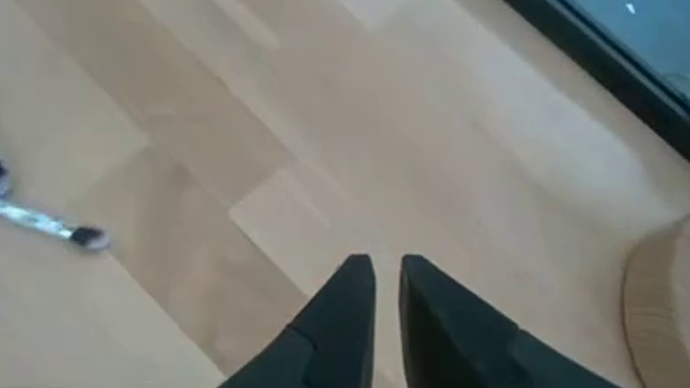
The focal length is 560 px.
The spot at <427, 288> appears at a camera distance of 0.090 m.
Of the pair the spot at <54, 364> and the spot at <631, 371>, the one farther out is the spot at <631, 371>.
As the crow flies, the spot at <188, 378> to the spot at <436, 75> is 0.227 m.
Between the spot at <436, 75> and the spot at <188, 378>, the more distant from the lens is the spot at <436, 75>.
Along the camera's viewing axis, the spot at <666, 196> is 0.362 m out.
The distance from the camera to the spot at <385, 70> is 0.343 m.
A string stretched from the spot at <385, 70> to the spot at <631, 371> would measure 0.214 m.
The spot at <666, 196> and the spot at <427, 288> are 0.333 m apart.
